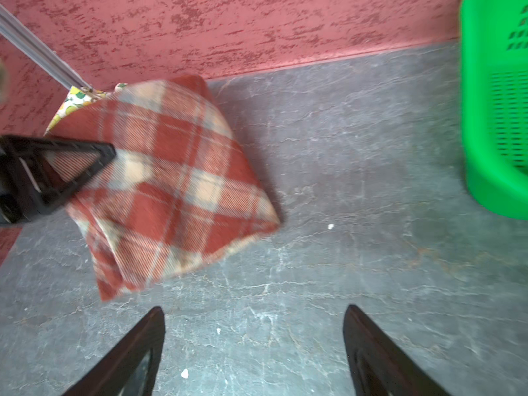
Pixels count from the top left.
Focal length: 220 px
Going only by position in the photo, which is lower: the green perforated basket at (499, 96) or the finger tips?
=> the finger tips
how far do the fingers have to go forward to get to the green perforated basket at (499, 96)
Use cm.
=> 21.8
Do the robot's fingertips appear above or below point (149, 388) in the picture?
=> above
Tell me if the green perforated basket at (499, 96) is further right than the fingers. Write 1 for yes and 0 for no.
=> 1
